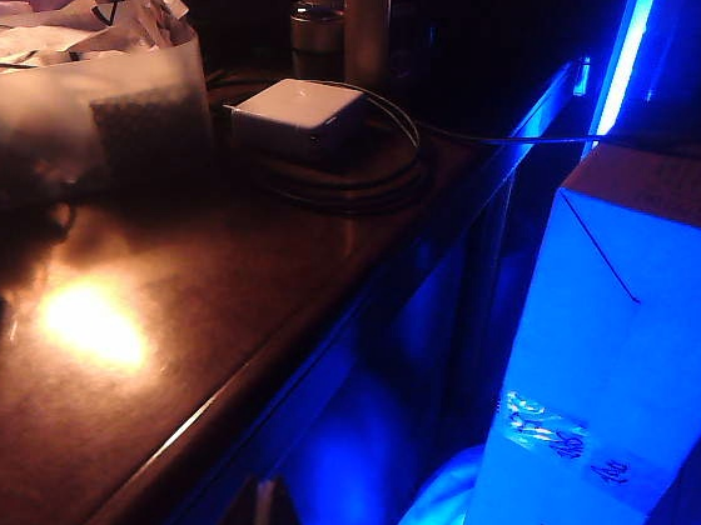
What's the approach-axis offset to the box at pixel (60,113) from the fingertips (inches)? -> 11.1in
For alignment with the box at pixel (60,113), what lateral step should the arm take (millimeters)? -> left 154mm
